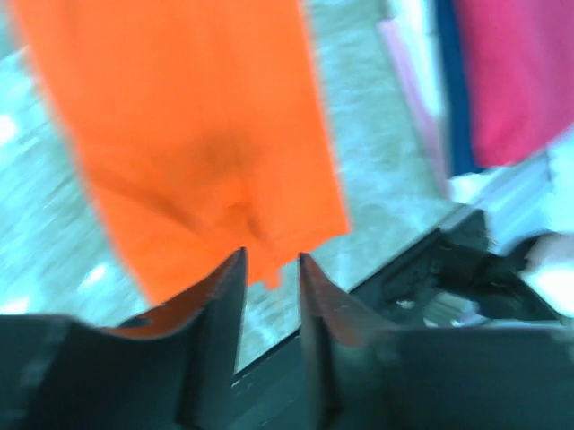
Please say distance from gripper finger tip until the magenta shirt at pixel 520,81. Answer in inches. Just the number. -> 12
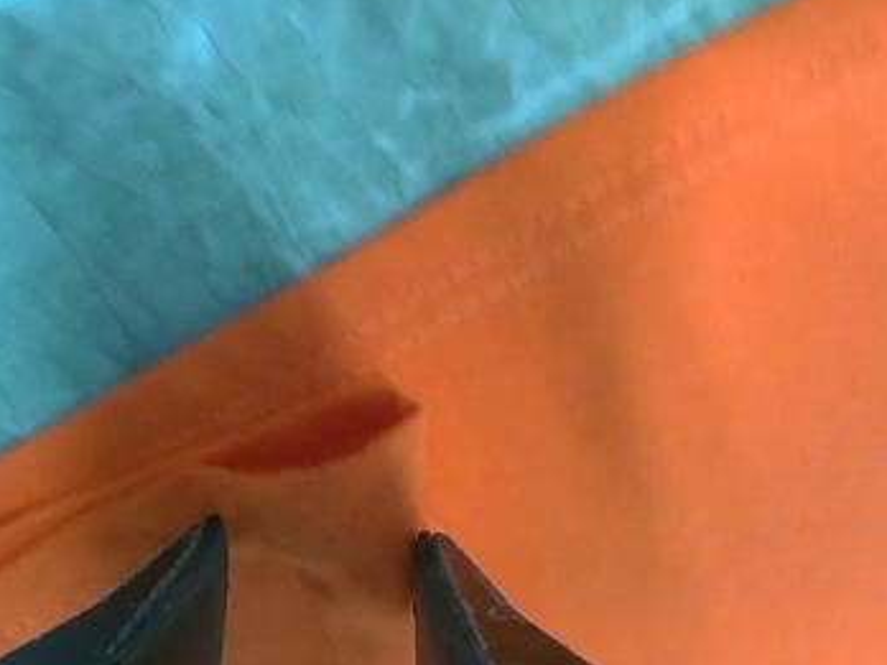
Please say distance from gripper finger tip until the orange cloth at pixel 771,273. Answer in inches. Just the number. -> 3
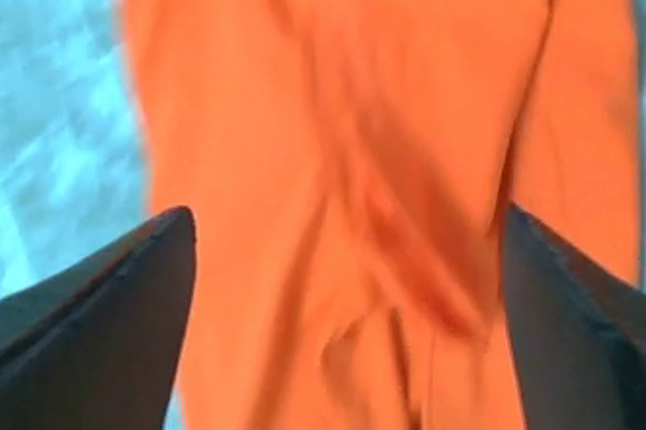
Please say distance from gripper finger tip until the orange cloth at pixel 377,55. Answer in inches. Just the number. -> 6
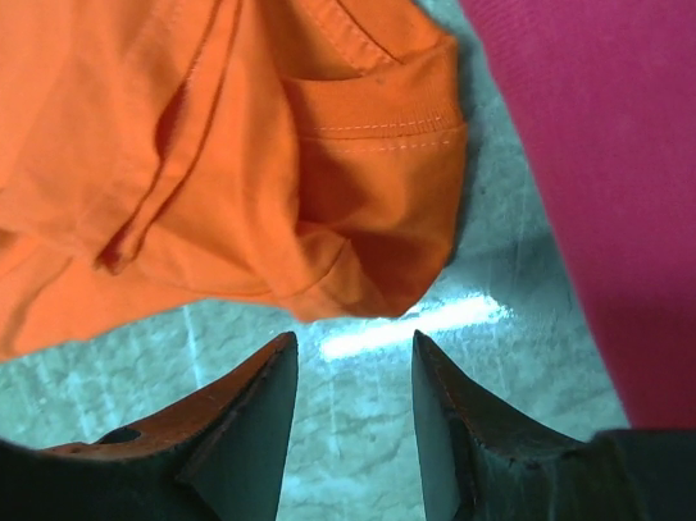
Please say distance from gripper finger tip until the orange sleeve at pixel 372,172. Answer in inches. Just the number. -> 2
